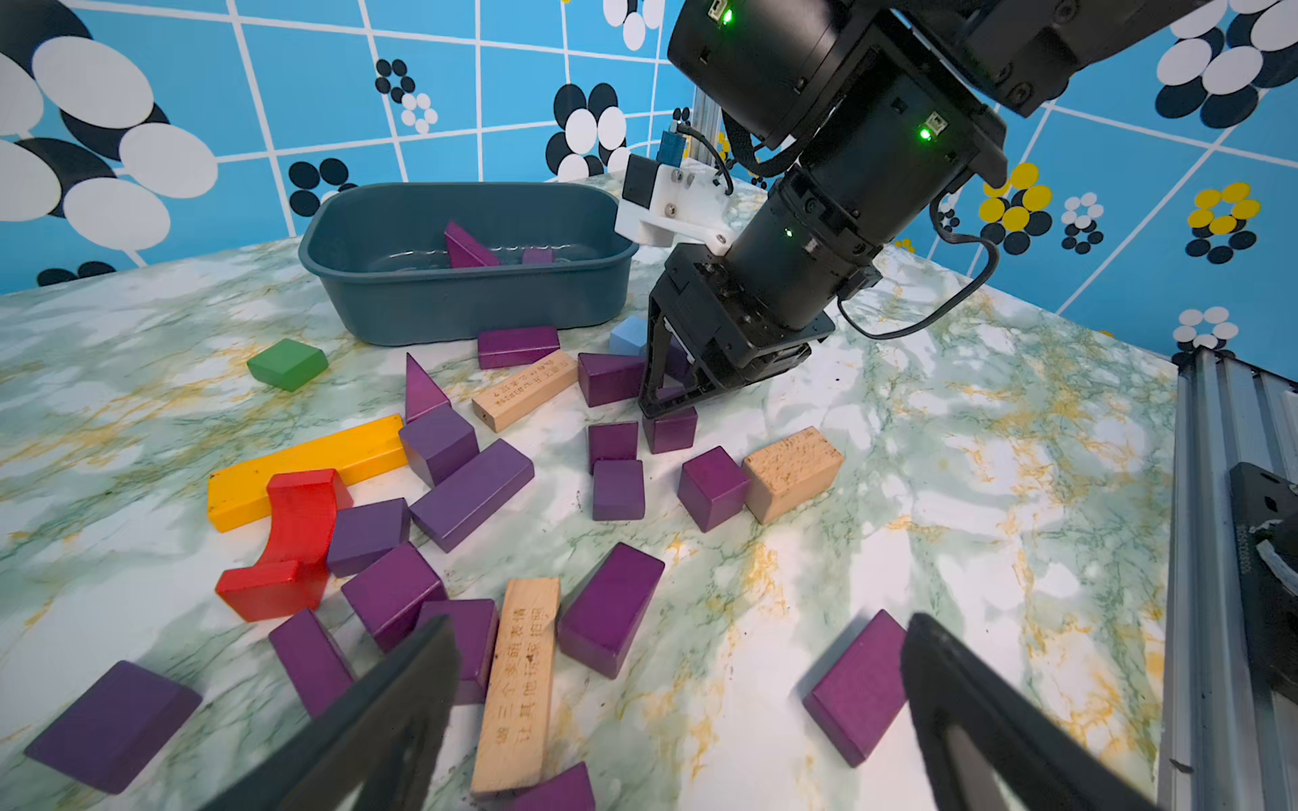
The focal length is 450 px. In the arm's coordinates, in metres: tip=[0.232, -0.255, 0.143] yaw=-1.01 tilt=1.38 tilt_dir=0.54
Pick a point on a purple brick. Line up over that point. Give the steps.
Purple brick: pixel (854, 702)
Where the gripper would land: (633, 807)
Gap right in the image: about 0.094 m
Gap up in the image: about 0.032 m
Image right, in the arm's axes = (cos(yaw), sin(yaw)) = (cos(-1.01), sin(-1.01)) = (0.532, -0.847)
Image up, in the arm's axes = (-sin(yaw), cos(yaw)) = (0.847, 0.532)
Move = gap right * image right + gap up * image up = 0.094 * (0.532, -0.847) + 0.032 * (0.847, 0.532) = (0.077, -0.063) m
Goal = tip + move = (0.232, -0.255) + (0.077, -0.063) = (0.309, -0.318) m
Length of the move = sqrt(0.077^2 + (-0.063)^2) = 0.099 m
Lined up to begin with (within 0.02 m)? 0.099 >= 0.02, so no
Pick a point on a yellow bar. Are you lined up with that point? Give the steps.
Yellow bar: pixel (362, 451)
Where the gripper would land: (633, 807)
Gap right in the image: about -0.166 m
Gap up in the image: about 0.140 m
Image right, in the arm's axes = (cos(yaw), sin(yaw)) = (cos(-1.01), sin(-1.01)) = (0.532, -0.847)
Image up, in the arm's axes = (-sin(yaw), cos(yaw)) = (0.847, 0.532)
Move = gap right * image right + gap up * image up = -0.166 * (0.532, -0.847) + 0.140 * (0.847, 0.532) = (0.030, 0.215) m
Goal = tip + move = (0.232, -0.255) + (0.030, 0.215) = (0.262, -0.040) m
Length of the move = sqrt(0.030^2 + 0.215^2) = 0.217 m
Lined up (within 0.02 m)? 0.217 >= 0.02, so no
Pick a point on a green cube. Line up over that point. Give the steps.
Green cube: pixel (291, 361)
Where the gripper would land: (633, 807)
Gap right in the image: about -0.246 m
Gap up in the image: about 0.205 m
Image right, in the arm's axes = (cos(yaw), sin(yaw)) = (cos(-1.01), sin(-1.01)) = (0.532, -0.847)
Image up, in the arm's axes = (-sin(yaw), cos(yaw)) = (0.847, 0.532)
Move = gap right * image right + gap up * image up = -0.246 * (0.532, -0.847) + 0.205 * (0.847, 0.532) = (0.043, 0.317) m
Goal = tip + move = (0.232, -0.255) + (0.043, 0.317) = (0.275, 0.062) m
Length of the move = sqrt(0.043^2 + 0.317^2) = 0.320 m
Lined up to begin with (within 0.02 m)? 0.320 >= 0.02, so no
